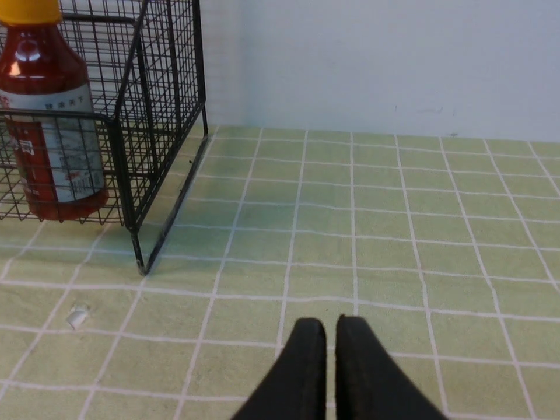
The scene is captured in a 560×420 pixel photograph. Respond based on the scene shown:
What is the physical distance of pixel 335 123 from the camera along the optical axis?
597 mm

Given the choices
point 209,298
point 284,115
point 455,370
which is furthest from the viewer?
point 284,115

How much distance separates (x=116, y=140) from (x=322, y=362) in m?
0.261

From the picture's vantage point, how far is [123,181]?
1.132 feet

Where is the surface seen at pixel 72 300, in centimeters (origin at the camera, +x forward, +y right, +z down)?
(36.6, -13.9, 6.1)

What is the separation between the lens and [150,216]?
17.66 inches

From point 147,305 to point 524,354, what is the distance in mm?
247

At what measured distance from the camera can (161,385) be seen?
0.307 m

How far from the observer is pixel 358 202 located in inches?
18.62

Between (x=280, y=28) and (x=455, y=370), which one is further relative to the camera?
(x=280, y=28)

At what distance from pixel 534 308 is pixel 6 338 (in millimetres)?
347

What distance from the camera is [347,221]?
1.466ft

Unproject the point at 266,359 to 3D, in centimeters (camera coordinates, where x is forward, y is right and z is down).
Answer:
(32.2, -0.8, 9.1)

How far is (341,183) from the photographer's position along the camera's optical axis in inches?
19.74

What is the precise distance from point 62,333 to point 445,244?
0.287 metres

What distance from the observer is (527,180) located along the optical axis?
512 mm

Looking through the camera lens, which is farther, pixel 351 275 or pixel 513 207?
pixel 513 207

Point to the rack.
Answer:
(134, 146)
